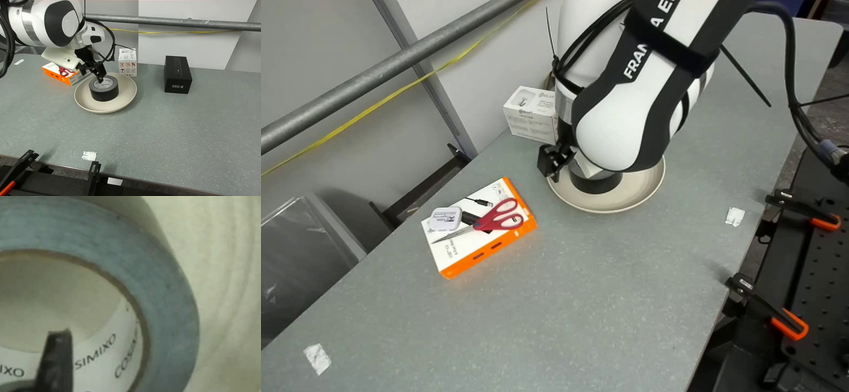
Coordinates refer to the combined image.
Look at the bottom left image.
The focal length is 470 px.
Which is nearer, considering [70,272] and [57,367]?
[57,367]

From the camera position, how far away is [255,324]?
0.20m

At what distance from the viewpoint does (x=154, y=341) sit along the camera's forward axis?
0.15 meters

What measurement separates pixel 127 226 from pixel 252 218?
0.07 meters

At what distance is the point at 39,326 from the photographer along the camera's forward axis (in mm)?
207

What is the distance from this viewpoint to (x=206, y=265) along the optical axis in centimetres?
20.1

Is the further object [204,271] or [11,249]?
[204,271]

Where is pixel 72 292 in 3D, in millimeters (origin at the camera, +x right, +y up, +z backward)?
(-25, 1, -201)

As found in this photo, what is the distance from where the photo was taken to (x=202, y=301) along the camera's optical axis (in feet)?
0.69

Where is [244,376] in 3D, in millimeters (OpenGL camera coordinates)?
(51, -37, -215)

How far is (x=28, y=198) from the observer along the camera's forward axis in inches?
4.97

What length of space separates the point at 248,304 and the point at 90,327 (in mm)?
69

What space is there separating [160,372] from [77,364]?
0.05 m

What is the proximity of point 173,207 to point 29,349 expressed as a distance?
0.292 feet

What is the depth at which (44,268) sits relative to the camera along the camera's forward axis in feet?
0.64

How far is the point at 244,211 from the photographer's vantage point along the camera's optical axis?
0.613ft
